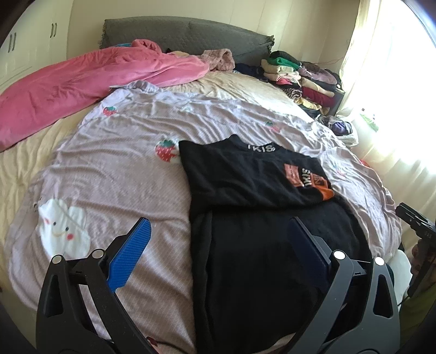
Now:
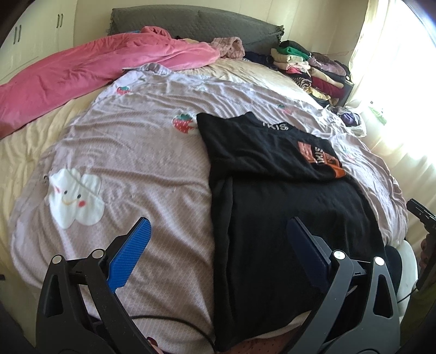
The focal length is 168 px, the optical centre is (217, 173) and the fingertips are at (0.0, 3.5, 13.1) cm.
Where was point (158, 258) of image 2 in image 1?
[141, 291]
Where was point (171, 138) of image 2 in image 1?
[153, 168]
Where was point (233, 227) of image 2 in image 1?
[211, 264]
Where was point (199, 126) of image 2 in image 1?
[181, 154]
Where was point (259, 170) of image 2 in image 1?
[240, 202]
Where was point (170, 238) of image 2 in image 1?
[151, 275]
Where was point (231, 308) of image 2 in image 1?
[212, 336]
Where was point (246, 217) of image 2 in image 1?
[224, 254]
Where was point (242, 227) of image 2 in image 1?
[220, 263]
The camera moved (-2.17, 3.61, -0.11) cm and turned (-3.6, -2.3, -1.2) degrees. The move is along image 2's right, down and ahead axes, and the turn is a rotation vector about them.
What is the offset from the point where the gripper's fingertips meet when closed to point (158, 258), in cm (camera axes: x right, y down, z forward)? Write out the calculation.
Match in image 1: (141, 291)
Lens distortion: too large to triangulate
Depth by eye ~ 16.4 cm
Right of the camera ~ -6.7 cm
Down from the camera ~ 9.6 cm
From the fingertips = (right, down, depth) - fingertips = (-6.7, 9.6, 16.4) - (0.0, 3.5, 13.1) = (-6.7, 6.1, 3.3) cm
Would the fingertips close on that exact spot? no
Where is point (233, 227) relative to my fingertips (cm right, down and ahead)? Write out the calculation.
Match in image 1: (211, 264)
Lens distortion: too large to triangulate
Depth by eye ~ 19.8 cm
Right of the camera ~ 1.9 cm
Down from the camera ~ 6.6 cm
From the fingertips = (right, down, depth) - fingertips = (1.9, 6.6, 19.8) - (0.0, 3.5, 13.1) = (1.9, 3.1, 6.7) cm
Would the fingertips close on that exact spot? no
